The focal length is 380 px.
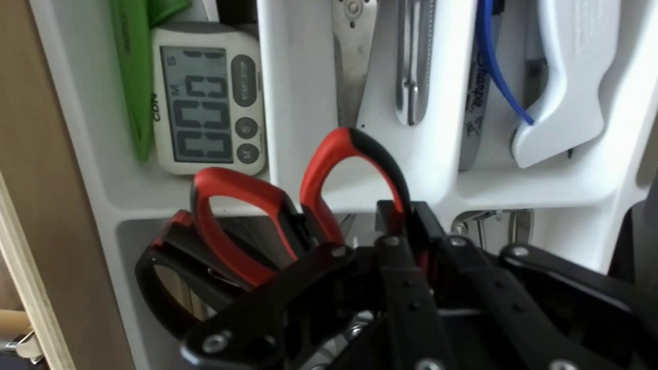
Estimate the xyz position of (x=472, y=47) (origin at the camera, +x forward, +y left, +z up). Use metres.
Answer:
(0.195, -0.073, 0.072)

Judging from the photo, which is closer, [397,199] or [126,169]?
[397,199]

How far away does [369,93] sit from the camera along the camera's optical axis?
0.723 feet

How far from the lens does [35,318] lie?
172mm

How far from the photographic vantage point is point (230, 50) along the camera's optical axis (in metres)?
0.20

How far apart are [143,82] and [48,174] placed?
6.5cm

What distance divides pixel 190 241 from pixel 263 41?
10.4cm

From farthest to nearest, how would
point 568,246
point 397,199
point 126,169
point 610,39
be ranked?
point 568,246, point 126,169, point 610,39, point 397,199

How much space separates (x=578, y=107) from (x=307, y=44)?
0.480 ft

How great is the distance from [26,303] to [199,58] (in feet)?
0.46

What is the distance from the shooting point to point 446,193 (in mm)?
206

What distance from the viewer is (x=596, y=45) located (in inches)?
7.06

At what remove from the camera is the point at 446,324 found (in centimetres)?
9.1

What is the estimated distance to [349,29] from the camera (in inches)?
7.83

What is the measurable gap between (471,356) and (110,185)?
193mm

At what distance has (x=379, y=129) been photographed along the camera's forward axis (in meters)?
0.23

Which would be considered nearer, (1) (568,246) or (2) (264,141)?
(2) (264,141)

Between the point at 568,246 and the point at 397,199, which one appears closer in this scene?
the point at 397,199

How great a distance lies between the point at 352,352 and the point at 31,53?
0.18 meters

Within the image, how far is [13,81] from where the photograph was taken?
0.16m

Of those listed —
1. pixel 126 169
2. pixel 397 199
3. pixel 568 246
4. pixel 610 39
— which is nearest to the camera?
pixel 397 199

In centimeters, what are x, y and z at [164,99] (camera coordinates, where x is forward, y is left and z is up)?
(20.6, 9.1, 4.7)

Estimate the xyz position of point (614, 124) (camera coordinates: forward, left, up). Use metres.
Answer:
(0.201, -0.151, 0.033)
